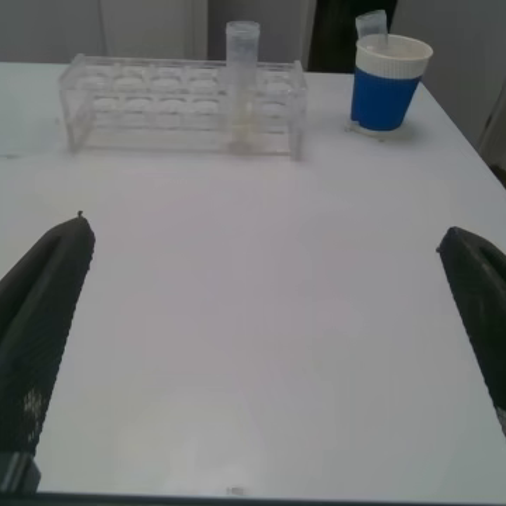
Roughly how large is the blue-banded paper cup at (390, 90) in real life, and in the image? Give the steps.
True span ≈ 10.4 cm
Endpoints: (386, 130), (396, 35)
Span in pixels = √((396 - 386)² + (130 - 35)²) = 96 px
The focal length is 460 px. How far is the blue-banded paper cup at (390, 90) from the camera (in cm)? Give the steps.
Depth = focal length · true span / span in pixels = 460 · 10.4 / 96 = 49.8 cm
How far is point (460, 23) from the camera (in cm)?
138.2
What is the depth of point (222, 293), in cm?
33.3
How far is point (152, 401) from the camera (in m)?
0.268
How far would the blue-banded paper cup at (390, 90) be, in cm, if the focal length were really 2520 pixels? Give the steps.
Depth = focal length · true span / span in pixels = 2520 · 10.4 / 96 = 273.0 cm
